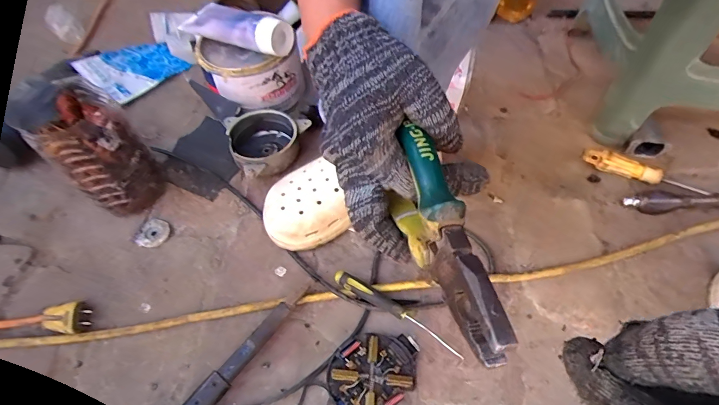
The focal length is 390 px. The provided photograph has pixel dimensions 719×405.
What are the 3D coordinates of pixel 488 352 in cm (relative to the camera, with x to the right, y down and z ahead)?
(6.1, 7.0, 18.5)

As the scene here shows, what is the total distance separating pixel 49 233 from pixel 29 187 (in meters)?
0.111

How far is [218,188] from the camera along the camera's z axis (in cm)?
56.0

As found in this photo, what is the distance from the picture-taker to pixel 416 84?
0.783ft

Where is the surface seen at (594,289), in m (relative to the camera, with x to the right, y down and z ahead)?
(0.272, 0.100, 0.456)

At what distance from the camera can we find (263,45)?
52.9 centimetres

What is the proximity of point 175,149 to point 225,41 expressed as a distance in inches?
7.39

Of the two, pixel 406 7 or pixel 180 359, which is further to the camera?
pixel 180 359

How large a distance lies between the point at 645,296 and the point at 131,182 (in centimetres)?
63.8

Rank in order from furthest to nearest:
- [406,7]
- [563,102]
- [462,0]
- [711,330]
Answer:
[563,102]
[462,0]
[406,7]
[711,330]

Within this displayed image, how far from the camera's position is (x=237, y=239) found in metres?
0.513

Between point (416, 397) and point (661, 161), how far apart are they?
0.482 m

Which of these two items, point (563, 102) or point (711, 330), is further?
point (563, 102)

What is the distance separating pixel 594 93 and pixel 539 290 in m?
0.373

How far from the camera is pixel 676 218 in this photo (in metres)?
0.510

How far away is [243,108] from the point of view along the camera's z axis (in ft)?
1.959

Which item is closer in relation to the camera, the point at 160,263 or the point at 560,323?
the point at 560,323

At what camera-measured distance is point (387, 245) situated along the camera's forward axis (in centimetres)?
26.3

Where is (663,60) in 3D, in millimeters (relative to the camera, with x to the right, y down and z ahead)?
(378, -176, 491)

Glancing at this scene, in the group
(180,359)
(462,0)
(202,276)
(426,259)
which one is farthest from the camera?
(202,276)

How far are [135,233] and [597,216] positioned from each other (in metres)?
0.613

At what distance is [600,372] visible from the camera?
16.0 centimetres

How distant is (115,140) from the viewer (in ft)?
1.552
